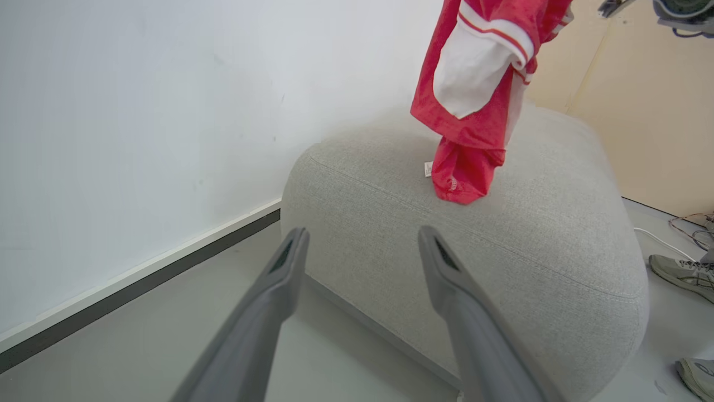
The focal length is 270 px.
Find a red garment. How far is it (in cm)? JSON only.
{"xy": [492, 32], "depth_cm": 26.5}
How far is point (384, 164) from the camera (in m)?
0.423
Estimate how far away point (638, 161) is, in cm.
117.9
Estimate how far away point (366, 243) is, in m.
0.403
